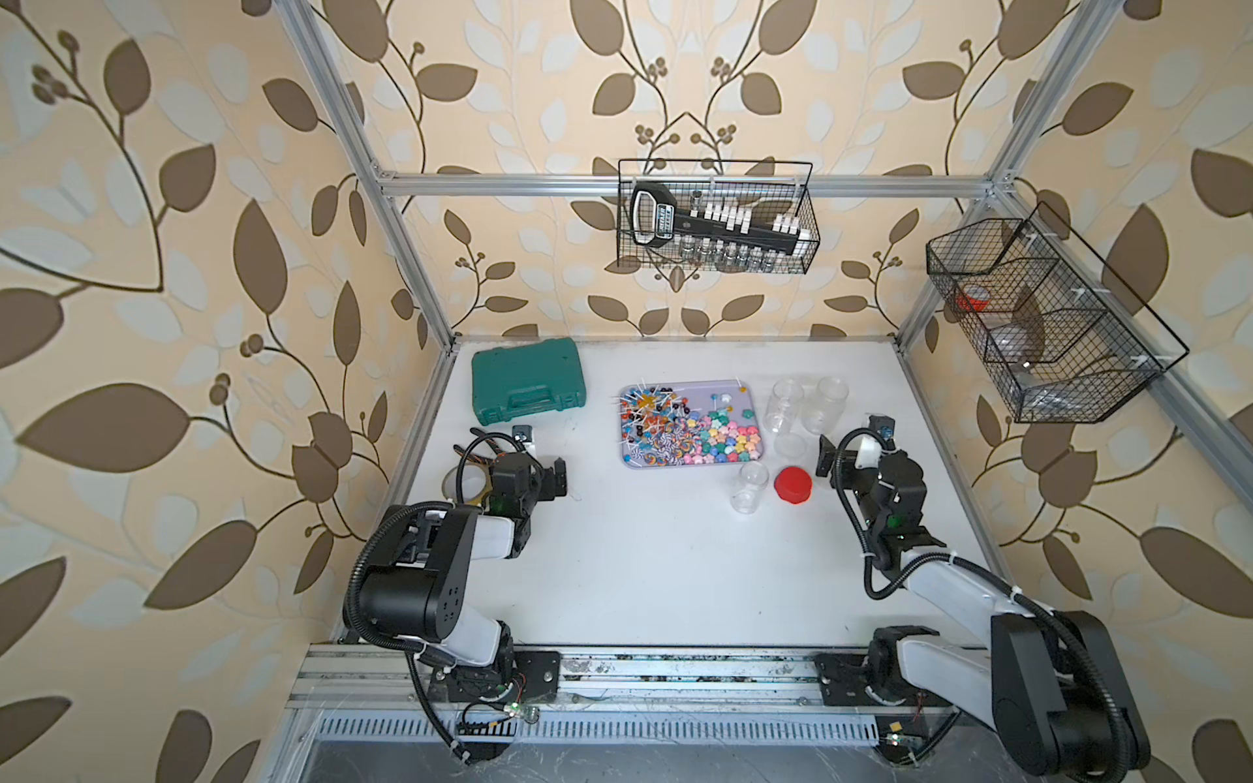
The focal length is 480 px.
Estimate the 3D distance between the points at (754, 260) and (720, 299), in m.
0.281
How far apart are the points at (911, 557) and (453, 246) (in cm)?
102.9
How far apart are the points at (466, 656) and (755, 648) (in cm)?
45.6
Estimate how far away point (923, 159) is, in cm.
91.2
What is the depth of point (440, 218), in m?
1.013
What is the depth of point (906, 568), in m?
0.618
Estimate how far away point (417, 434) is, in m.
1.111
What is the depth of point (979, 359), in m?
0.772
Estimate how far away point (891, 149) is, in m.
0.896
